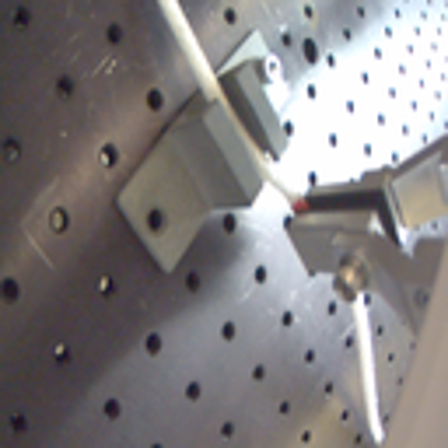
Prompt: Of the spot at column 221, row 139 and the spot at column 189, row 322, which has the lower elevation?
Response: The spot at column 189, row 322

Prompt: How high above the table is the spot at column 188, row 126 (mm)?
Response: 18 millimetres

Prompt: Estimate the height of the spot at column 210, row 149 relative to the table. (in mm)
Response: 24 millimetres

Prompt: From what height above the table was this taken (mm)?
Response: 126 millimetres

